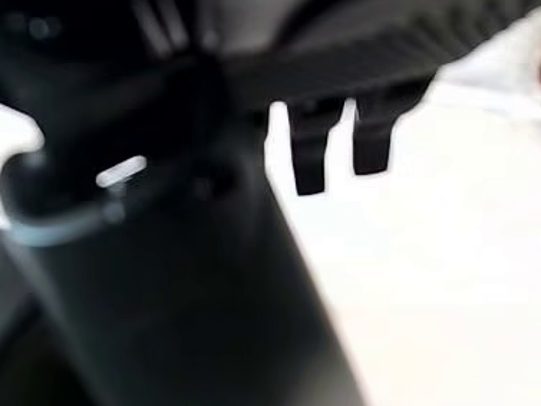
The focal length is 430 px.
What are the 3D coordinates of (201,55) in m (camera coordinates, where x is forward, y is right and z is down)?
(0.060, -0.010, -0.021)

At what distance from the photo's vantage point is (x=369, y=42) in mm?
67

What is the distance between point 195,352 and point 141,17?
53 mm

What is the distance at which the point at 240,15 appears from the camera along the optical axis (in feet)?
0.188

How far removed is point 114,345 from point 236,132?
1.57 inches

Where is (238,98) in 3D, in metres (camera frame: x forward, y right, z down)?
(0.067, -0.005, -0.016)

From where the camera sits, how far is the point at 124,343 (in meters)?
0.069

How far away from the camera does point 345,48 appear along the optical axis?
0.220ft

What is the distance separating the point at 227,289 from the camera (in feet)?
0.229

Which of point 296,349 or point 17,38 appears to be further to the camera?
point 296,349

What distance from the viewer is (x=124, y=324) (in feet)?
0.220

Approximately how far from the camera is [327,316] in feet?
0.284

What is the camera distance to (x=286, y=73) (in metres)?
0.069

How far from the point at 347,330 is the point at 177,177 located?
0.824ft

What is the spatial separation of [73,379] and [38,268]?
0.110 metres

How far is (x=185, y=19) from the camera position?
0.056m

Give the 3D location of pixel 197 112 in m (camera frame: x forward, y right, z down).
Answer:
(0.062, -0.011, -0.013)

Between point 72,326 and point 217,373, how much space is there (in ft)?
0.086

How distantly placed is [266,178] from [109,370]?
0.042 metres

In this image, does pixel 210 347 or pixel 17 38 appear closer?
pixel 17 38
